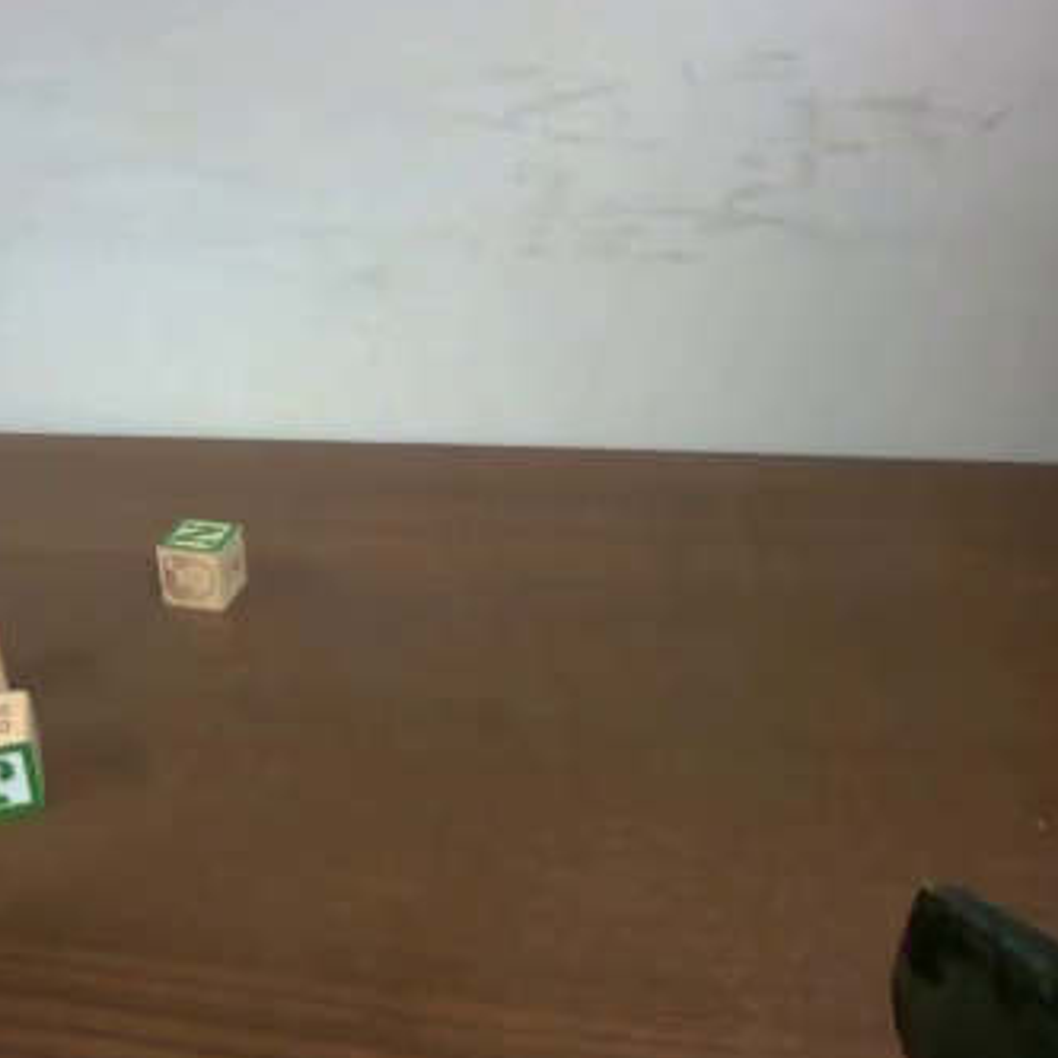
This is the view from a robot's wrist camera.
Prompt: How much jaw opening does the pale block @ [199, 556] require?
A) 1.6 inches
B) 1.0 inches
C) 0.6 inches
Response: A) 1.6 inches

